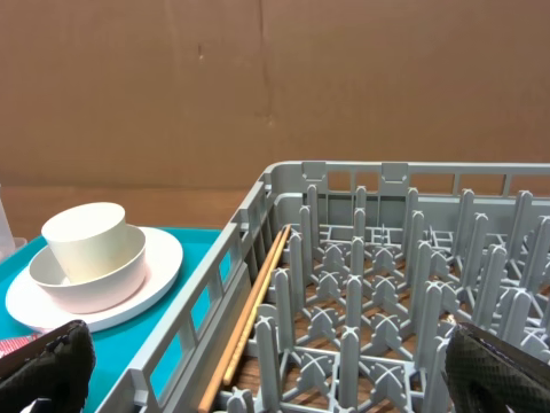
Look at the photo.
The thin wooden stick at x=258, y=301 is at a depth of 34.9 centimeters.
Comparing point x=42, y=263 with point x=336, y=204, the nearer to the camera is point x=42, y=263.
The camera is separated from point x=409, y=48 by 51.2 centimeters.
In this image, the depth of point x=363, y=174 is roughly 47.0 centimeters.
From where the picture was taken, point x=248, y=278 is about 35.5 centimeters away.
From the look of it, point x=507, y=139 is 53.8 centimeters from the camera.
The image puts point x=423, y=311 at a depth of 26.1 centimeters.
